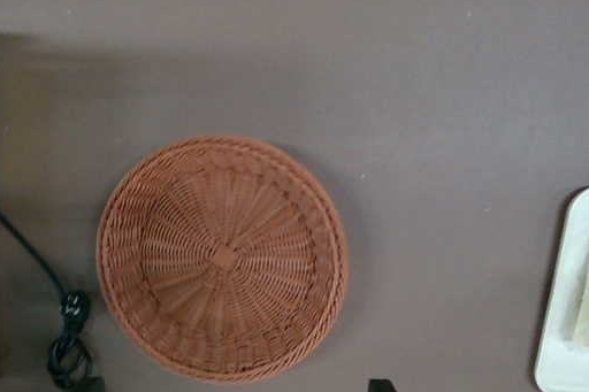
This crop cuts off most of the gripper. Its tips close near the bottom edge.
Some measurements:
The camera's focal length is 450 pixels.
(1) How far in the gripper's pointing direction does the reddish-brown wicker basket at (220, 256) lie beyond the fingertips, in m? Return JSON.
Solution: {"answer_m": 0.385}
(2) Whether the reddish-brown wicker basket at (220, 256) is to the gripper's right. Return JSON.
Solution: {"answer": false}
